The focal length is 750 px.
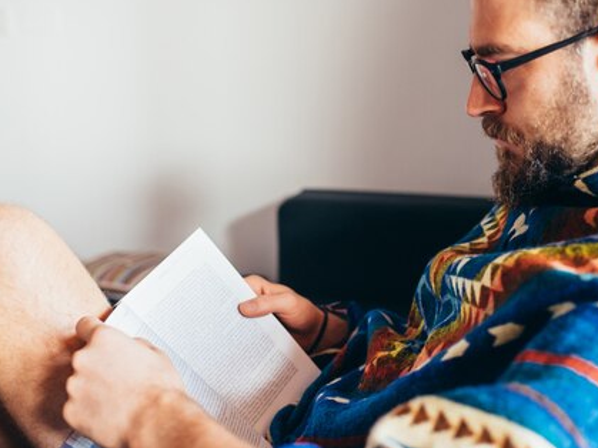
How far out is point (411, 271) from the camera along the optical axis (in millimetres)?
1432

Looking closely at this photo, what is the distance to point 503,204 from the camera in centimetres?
99

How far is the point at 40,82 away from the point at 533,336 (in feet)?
6.28

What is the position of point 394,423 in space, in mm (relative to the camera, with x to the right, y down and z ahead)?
(68, 143, 530)

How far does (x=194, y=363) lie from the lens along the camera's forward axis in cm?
90

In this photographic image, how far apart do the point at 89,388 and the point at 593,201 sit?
1.78ft

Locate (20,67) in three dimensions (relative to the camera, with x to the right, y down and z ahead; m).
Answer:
(-0.79, -0.44, 2.21)

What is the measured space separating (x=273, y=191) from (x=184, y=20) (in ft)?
1.64

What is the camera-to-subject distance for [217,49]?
198 cm

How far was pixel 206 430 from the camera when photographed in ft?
2.06

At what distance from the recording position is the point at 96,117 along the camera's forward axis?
2157mm

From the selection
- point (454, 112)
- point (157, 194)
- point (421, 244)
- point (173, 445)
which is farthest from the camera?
point (157, 194)

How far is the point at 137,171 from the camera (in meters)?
2.16

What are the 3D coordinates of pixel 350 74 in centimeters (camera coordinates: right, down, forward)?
(13, -37, 187)

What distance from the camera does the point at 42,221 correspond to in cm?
92

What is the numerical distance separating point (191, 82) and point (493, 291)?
4.82ft

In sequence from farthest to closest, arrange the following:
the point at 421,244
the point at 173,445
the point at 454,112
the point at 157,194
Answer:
1. the point at 157,194
2. the point at 454,112
3. the point at 421,244
4. the point at 173,445

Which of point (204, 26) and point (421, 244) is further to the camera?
point (204, 26)

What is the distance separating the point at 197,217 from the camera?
2117 mm

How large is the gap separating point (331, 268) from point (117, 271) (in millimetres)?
463

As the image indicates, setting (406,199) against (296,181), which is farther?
(296,181)

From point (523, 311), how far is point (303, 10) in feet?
4.64

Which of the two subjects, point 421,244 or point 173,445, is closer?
point 173,445
